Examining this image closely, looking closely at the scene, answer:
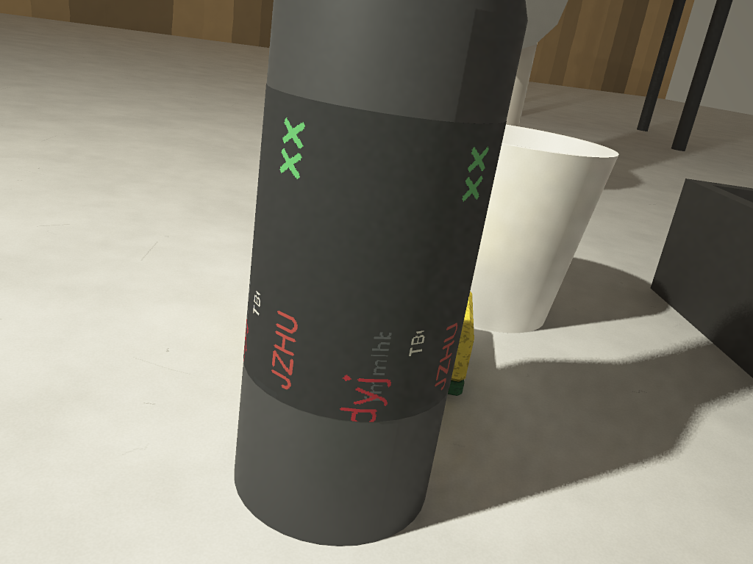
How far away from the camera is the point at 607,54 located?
14.608 feet

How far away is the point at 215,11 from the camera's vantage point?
2.891 metres

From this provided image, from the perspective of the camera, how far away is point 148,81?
3.607ft

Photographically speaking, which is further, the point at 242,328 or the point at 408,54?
the point at 242,328

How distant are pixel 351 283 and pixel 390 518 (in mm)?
73

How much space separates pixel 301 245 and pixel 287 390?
3.8 cm

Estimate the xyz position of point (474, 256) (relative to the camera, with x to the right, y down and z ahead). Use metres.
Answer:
(0.025, -0.006, 0.164)

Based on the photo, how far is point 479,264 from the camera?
1.026 ft

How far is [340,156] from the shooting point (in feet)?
0.455

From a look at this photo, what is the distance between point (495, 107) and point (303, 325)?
6.7cm

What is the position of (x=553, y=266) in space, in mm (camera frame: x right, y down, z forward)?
(86, -8, 314)

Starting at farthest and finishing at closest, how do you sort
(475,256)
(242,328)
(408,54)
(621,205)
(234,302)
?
1. (621,205)
2. (234,302)
3. (242,328)
4. (475,256)
5. (408,54)

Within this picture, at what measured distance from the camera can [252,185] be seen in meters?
0.535

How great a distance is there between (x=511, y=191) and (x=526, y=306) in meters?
0.063

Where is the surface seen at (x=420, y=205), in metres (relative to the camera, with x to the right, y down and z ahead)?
(0.010, -0.017, 0.143)

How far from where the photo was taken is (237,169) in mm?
582

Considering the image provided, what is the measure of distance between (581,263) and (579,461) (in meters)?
0.257

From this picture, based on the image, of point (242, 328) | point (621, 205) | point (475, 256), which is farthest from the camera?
point (621, 205)

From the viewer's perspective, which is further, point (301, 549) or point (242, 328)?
point (242, 328)

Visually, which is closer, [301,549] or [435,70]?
[435,70]

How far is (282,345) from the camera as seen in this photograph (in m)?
0.160

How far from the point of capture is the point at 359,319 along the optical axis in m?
0.151

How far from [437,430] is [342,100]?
9.6 centimetres
